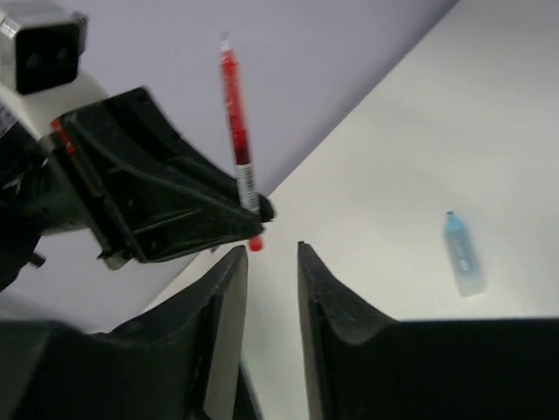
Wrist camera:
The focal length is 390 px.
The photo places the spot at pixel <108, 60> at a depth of 55.7 centimeters.
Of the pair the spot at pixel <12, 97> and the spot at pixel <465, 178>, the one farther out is the spot at pixel <465, 178>.
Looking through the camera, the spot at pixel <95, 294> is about 74.8 centimeters away.
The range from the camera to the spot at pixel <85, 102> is 23.0 centimeters.
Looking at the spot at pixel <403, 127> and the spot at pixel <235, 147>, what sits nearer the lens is the spot at pixel <235, 147>.
